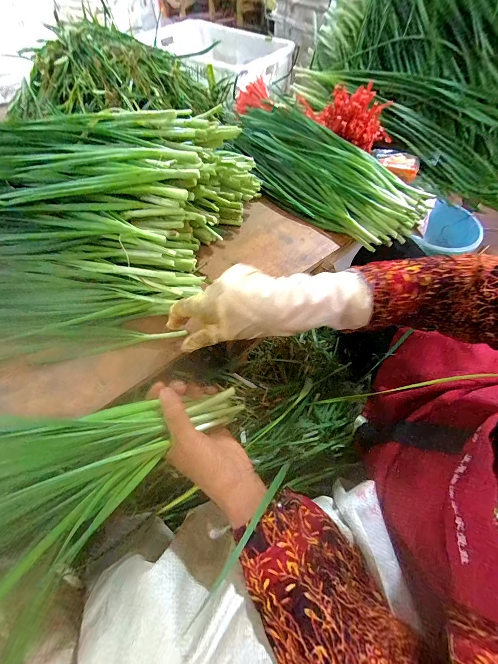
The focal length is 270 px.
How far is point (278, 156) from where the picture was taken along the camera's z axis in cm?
47.4

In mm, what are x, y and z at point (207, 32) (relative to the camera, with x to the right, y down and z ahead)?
(-245, -1770, 1577)

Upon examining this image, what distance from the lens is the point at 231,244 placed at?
0.410 metres

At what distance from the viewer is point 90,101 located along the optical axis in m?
0.701

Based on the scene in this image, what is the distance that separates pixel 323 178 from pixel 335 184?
0.023m

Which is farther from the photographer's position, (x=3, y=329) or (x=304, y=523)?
(x=3, y=329)

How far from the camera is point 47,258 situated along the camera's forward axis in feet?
1.026

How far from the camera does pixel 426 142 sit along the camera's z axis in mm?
490

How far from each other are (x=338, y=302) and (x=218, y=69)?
1435 mm

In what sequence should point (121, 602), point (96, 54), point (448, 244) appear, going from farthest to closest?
point (448, 244) → point (96, 54) → point (121, 602)

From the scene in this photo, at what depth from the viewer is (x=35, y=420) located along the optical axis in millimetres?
271

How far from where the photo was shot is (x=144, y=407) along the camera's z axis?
259 mm

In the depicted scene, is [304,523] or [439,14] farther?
[439,14]

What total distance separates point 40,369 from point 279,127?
561 mm

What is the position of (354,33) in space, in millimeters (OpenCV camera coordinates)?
(232, -653, 586)

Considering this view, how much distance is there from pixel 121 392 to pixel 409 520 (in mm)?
341

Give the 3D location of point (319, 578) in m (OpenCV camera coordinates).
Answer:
(0.058, 0.203, 0.220)

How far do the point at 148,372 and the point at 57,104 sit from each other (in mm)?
842

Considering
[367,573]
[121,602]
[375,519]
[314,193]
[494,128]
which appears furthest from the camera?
[494,128]

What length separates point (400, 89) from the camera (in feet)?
1.671

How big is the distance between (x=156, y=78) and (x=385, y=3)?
0.595 meters

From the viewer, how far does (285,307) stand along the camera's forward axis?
0.243 m
